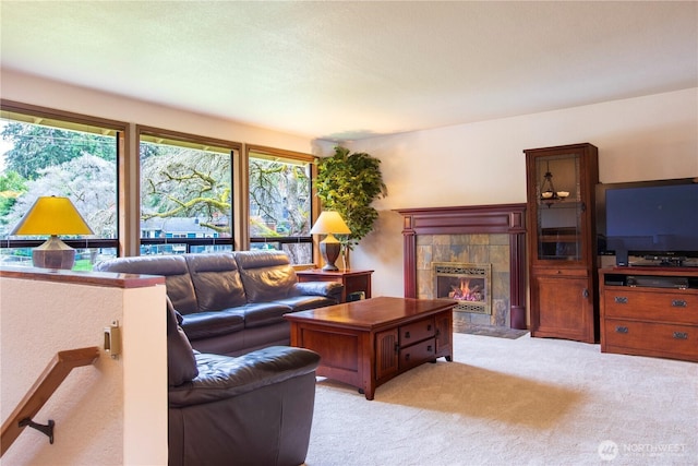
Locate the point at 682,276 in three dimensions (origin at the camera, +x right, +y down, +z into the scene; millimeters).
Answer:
(2797, 366, 3992)

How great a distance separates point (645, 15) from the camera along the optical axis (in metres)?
3.04

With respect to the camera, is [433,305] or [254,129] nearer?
[433,305]

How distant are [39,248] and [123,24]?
154 centimetres

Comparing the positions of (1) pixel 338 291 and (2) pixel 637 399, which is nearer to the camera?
(2) pixel 637 399

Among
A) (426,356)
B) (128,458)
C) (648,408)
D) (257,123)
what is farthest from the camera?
(257,123)

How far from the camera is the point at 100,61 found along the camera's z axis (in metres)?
3.63

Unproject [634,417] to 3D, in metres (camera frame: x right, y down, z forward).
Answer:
(1.65, 1.07, 2.75)

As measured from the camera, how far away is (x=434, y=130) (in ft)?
20.4

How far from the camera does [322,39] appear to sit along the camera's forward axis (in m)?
3.31

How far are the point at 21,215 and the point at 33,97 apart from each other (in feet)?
3.27

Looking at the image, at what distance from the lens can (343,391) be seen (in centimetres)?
330

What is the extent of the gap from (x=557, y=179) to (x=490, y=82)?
53.1 inches

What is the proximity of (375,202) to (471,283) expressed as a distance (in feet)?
6.02

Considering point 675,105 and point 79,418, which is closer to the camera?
point 79,418

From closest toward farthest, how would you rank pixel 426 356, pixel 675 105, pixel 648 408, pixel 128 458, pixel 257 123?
pixel 128 458, pixel 648 408, pixel 426 356, pixel 675 105, pixel 257 123

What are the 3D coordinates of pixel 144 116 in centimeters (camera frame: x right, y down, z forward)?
(-205, -117, 477)

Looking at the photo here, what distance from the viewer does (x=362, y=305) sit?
4.05 meters

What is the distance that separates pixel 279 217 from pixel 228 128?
4.49 feet

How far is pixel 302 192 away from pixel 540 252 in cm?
330

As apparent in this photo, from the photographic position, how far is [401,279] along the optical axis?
6.54 m

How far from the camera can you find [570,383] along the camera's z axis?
3393mm

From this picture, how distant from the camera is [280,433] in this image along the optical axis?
2.11m
